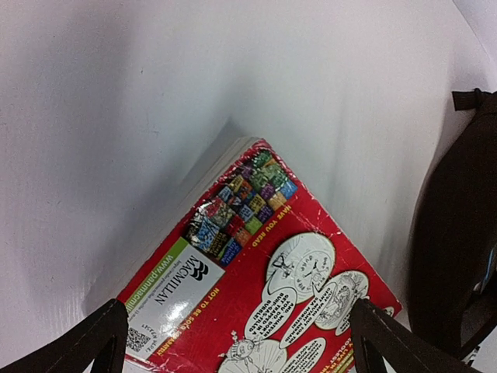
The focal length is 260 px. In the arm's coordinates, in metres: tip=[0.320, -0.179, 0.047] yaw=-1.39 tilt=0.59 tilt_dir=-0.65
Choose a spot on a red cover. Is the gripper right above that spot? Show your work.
Red cover: pixel (263, 287)
Going straight down, the gripper lands at: (215, 286)
Gap right in the image ≈ 0.026 m
Gap up in the image ≈ -0.006 m
Image right, in the arm's axes = (cos(yaw), sin(yaw)) = (cos(-1.39), sin(-1.39)) = (0.180, -0.984)
Image up, in the arm's axes = (-sin(yaw), cos(yaw)) = (0.984, 0.180)
Move = gap right × image right + gap up × image up = 0.026 × (0.180, -0.984) + (-0.006) × (0.984, 0.180) = (-0.001, -0.027) m
Target = tip + move = (0.320, -0.179) + (-0.001, -0.027) = (0.319, -0.206) m
Distance to move = √((-0.001)² + (-0.027)²) = 0.027 m
Lined up (within 0.02 m)? 0.027 ≥ 0.02, so no
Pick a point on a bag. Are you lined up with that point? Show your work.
Bag: pixel (459, 233)
Going straight down, the gripper lands at: (215, 286)
Gap right in the image ≈ 0.216 m
Gap up in the image ≈ 0.000 m
Image right, in the arm's axes = (cos(yaw), sin(yaw)) = (cos(-1.39), sin(-1.39)) = (0.180, -0.984)
Image up, in the arm's axes = (-sin(yaw), cos(yaw)) = (0.984, 0.180)
Move = gap right × image right + gap up × image up = 0.216 × (0.180, -0.984) + 0.000 × (0.984, 0.180) = (0.039, -0.213) m
Target = tip + move = (0.320, -0.179) + (0.039, -0.213) = (0.359, -0.392) m
Distance to move = √(0.039² + (-0.213)²) = 0.217 m
Lined up (within 0.02 m)? 0.217 ≥ 0.02, so no
